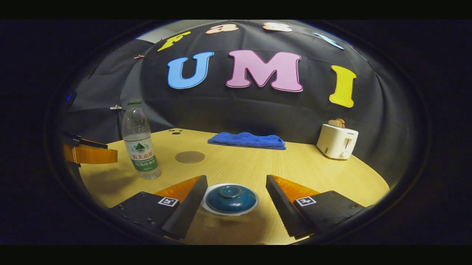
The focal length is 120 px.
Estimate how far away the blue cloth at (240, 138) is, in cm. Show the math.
True size ≈ 35.2 cm
Edge pixels: (213, 137), (284, 142)
Size in pixels = √((284 - 213)² + (142 - 137)²) = 71 px
Distance = focal length × true size / size in pixels = 120 × 35.2 / 71 = 59.5 cm
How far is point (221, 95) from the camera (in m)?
0.607
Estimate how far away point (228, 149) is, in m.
0.484
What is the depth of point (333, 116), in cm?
47.6
